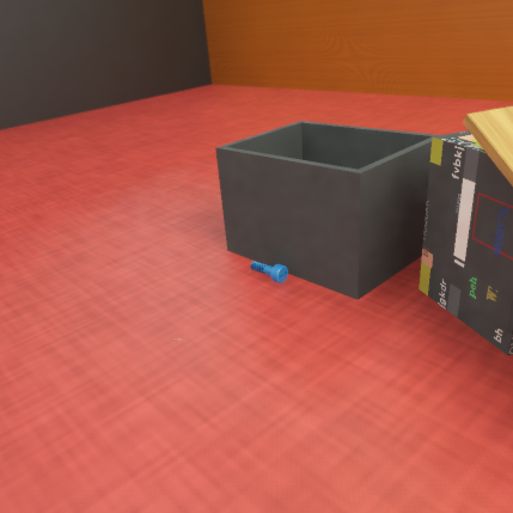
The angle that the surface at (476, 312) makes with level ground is 90 degrees.
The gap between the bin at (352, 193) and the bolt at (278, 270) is 0.5 centimeters.
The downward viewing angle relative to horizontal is 26 degrees.
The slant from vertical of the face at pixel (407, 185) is 0 degrees.
